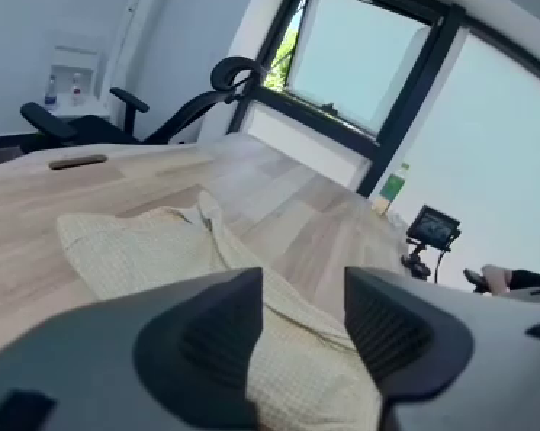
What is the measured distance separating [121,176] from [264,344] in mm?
370

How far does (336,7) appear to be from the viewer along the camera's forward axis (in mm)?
913

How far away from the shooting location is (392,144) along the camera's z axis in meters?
0.936

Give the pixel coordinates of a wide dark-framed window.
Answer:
(357, 61)

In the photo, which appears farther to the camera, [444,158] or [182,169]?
[444,158]

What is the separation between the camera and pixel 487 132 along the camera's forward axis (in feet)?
2.419

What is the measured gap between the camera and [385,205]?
2.293ft

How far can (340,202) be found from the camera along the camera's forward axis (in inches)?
26.75

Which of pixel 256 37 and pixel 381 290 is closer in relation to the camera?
pixel 381 290

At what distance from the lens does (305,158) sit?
1.260 m

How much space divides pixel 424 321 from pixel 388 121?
1.163 metres

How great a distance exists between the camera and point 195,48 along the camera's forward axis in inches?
38.87

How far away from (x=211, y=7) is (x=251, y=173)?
1065mm

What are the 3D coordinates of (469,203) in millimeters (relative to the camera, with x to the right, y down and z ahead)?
(1071, -5, 910)

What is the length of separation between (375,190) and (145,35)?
70.35 inches

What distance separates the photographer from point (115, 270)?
24.7 centimetres

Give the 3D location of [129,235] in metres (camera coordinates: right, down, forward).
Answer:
(-0.196, 0.035, 0.294)

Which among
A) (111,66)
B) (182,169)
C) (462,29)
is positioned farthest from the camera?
(111,66)
